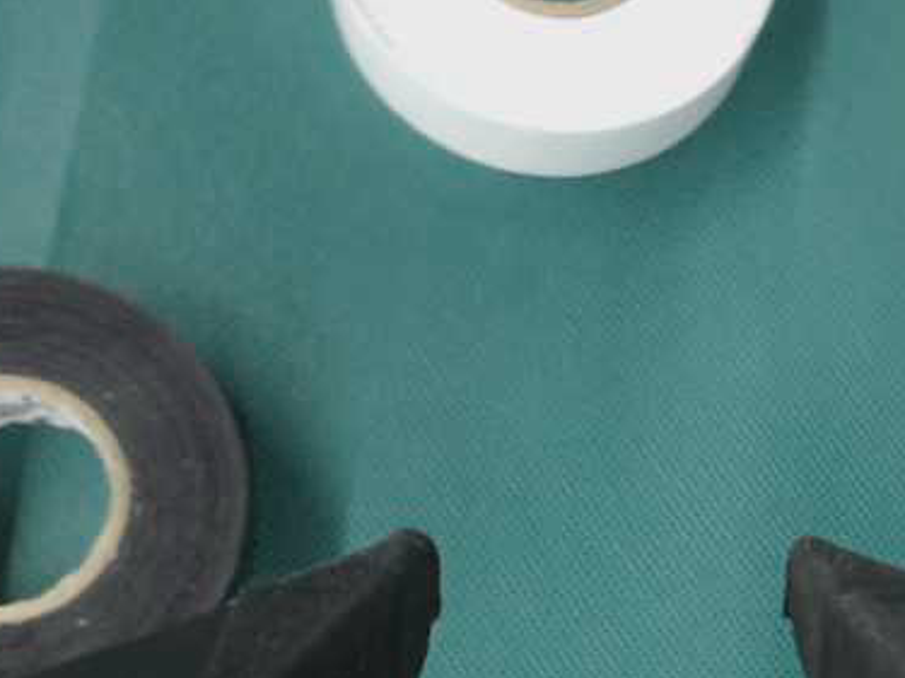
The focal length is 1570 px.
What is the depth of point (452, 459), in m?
0.255
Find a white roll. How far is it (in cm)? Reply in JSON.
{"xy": [527, 85], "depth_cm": 24.8}
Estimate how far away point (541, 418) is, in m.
0.259
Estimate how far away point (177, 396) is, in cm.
23.2
